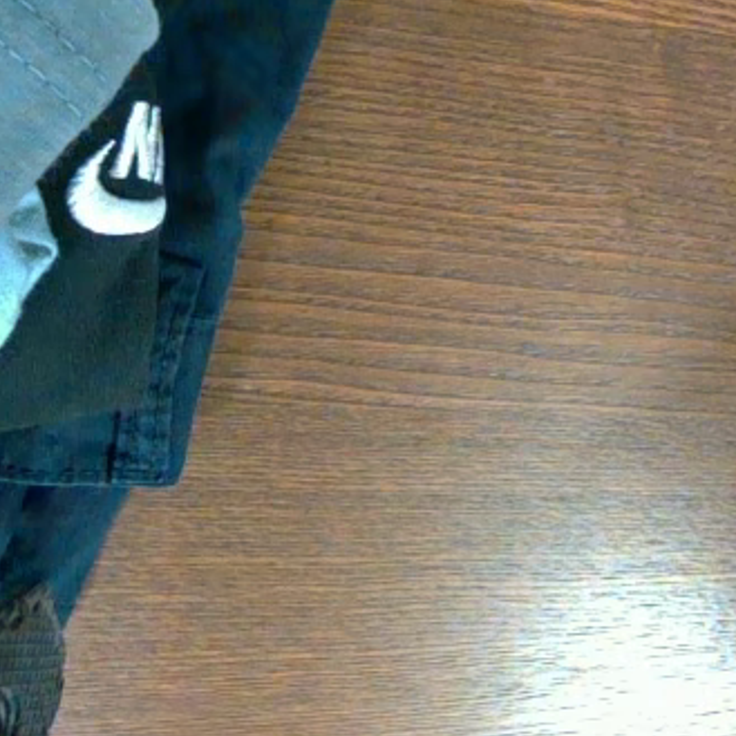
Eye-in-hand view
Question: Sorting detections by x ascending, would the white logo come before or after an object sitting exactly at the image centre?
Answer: before

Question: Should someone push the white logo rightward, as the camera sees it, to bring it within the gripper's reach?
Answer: yes

